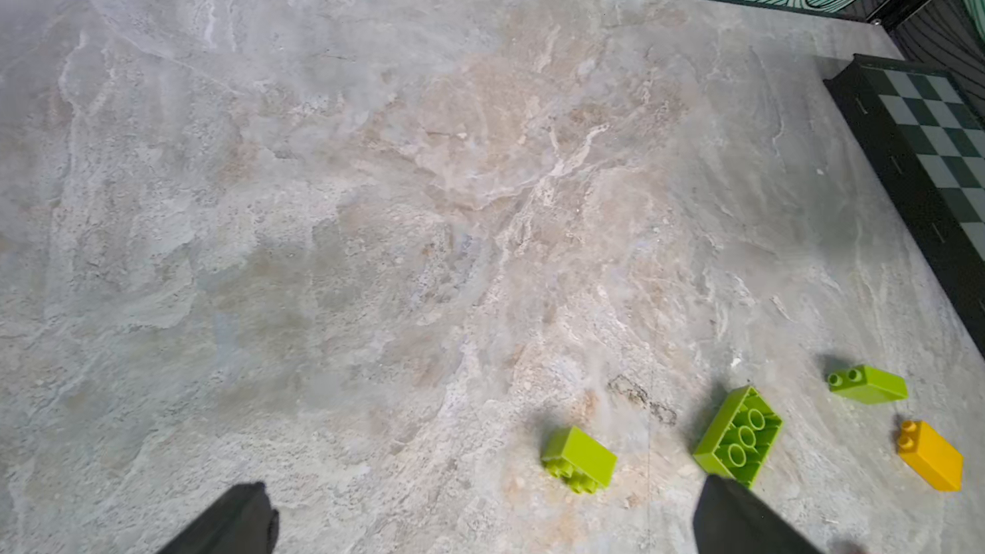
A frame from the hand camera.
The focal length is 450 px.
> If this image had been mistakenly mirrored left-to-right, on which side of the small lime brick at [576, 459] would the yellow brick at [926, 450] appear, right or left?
Left.
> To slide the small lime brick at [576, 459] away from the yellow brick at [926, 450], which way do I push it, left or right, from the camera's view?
Left.
